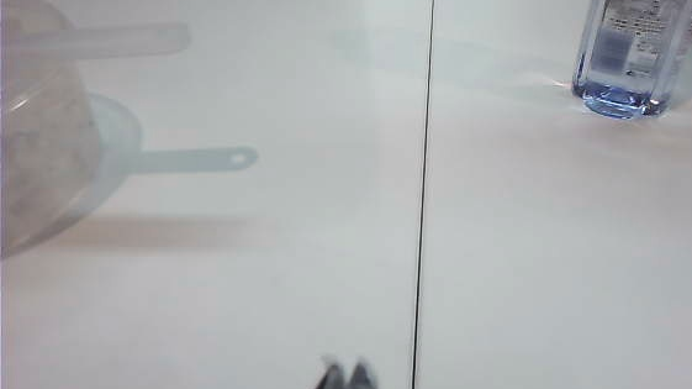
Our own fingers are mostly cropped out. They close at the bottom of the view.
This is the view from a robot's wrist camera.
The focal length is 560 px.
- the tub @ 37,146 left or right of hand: left
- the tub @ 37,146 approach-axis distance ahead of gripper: 161 mm
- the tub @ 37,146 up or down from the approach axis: down
